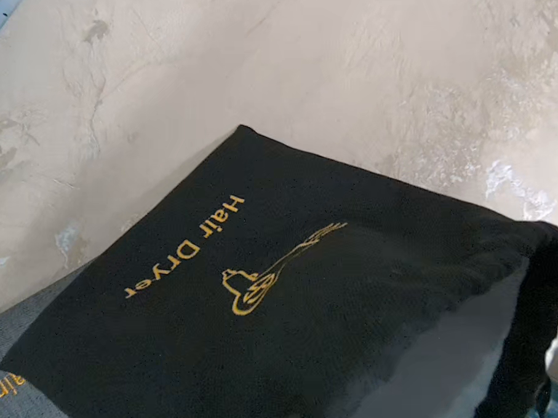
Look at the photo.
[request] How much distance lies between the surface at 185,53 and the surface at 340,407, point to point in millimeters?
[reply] ~328 millimeters
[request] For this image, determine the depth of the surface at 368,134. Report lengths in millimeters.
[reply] ~336 millimeters
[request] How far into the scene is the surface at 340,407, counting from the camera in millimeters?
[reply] ~87 millimeters
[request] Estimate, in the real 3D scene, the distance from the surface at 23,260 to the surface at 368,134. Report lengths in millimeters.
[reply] ~280 millimeters
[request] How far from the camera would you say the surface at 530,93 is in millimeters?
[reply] ~333 millimeters
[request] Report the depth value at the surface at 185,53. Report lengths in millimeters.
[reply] ~358 millimeters
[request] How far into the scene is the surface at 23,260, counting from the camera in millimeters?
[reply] ~334 millimeters
